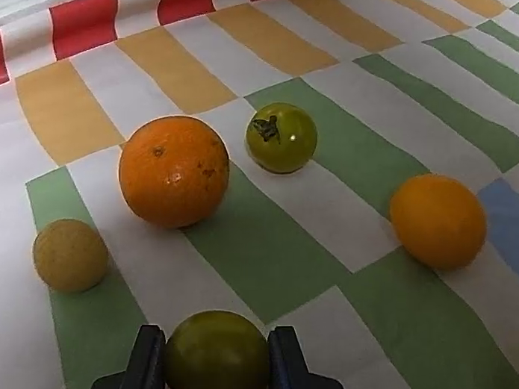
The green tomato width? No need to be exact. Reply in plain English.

About 30 mm, judging by the image.

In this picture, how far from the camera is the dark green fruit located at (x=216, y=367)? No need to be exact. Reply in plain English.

The dark green fruit located at (x=216, y=367) sits about 108 mm away.

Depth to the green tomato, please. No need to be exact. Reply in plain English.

The camera is 180 mm from the green tomato.

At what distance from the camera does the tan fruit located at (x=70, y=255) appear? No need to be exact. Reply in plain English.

The depth is 148 mm.

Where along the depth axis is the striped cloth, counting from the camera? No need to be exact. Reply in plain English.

About 248 mm from the camera.

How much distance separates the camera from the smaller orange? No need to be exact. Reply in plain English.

It's about 143 mm away.

